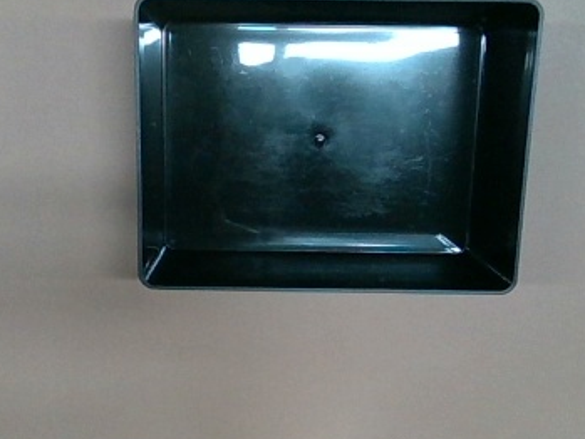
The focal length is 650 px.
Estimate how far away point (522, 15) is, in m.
0.523
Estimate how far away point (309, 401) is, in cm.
67.6
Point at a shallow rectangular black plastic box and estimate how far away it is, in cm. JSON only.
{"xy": [500, 146], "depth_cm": 57.4}
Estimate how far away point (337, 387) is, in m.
0.672
